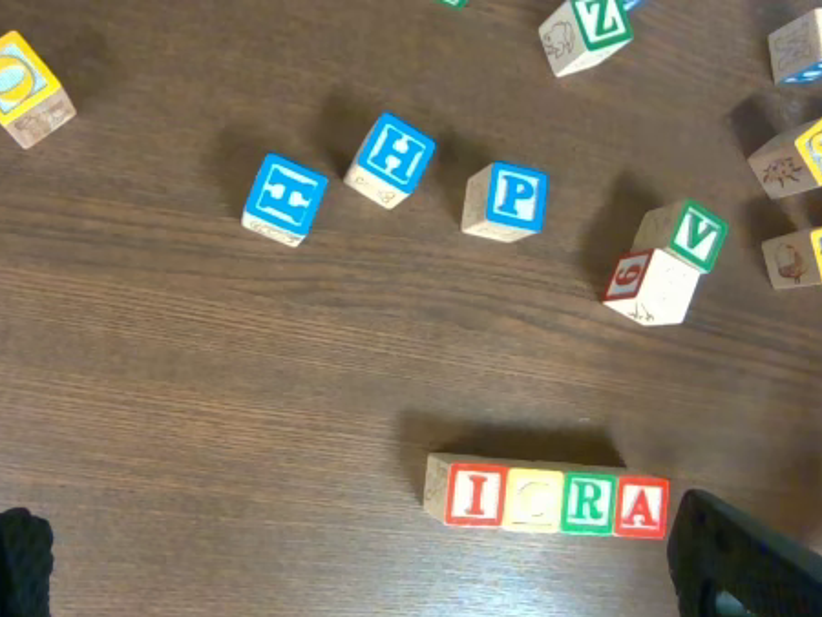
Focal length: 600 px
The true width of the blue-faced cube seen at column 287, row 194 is 3.0 centimeters.
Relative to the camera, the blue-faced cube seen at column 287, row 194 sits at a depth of 26.9 centimeters.
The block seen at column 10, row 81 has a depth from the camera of 24.6 centimeters.
